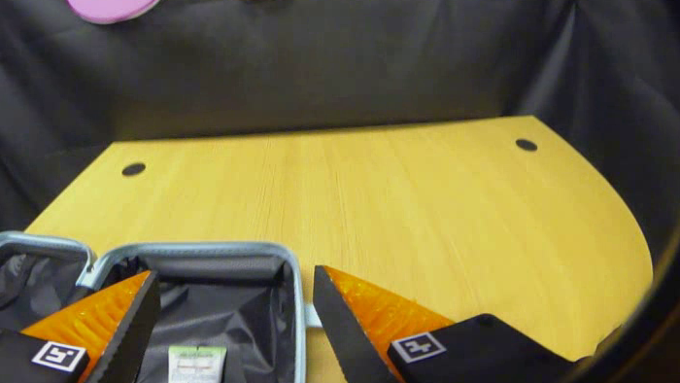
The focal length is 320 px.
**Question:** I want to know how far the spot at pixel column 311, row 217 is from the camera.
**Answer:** Roughly 46.0 cm.

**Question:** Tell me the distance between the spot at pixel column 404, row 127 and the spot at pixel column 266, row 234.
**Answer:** Roughly 44.1 cm.

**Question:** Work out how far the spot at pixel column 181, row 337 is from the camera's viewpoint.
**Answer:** Roughly 27.4 cm.

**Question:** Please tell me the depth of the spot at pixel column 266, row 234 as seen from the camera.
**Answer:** Roughly 42.2 cm.

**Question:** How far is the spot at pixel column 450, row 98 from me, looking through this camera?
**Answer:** Roughly 68.1 cm.

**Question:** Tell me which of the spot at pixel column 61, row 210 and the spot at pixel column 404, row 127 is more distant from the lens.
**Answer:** The spot at pixel column 404, row 127.

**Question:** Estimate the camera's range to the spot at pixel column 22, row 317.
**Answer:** Roughly 19.3 cm.

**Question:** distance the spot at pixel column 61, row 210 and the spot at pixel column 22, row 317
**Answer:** Roughly 31.2 cm.

